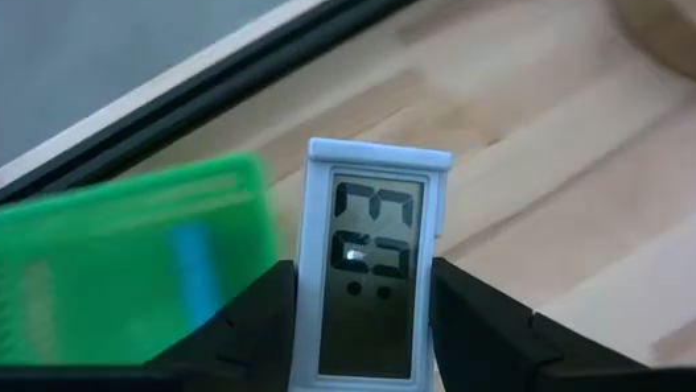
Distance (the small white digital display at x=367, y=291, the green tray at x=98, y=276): 19.7 cm
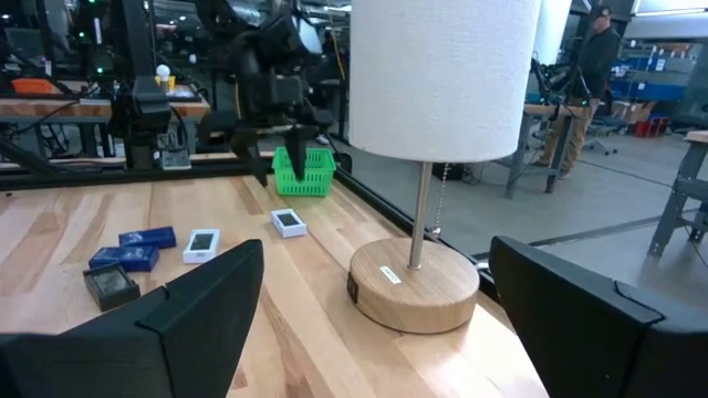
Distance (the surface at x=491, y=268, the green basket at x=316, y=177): 54.8 cm
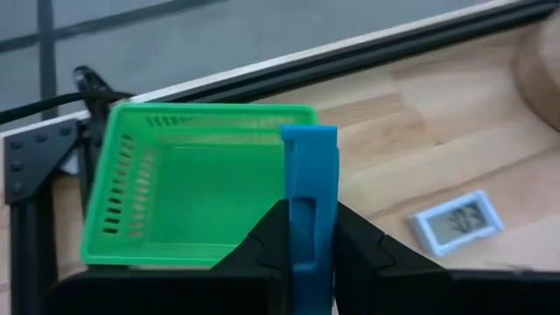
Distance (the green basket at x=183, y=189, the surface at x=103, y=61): 107.2 cm
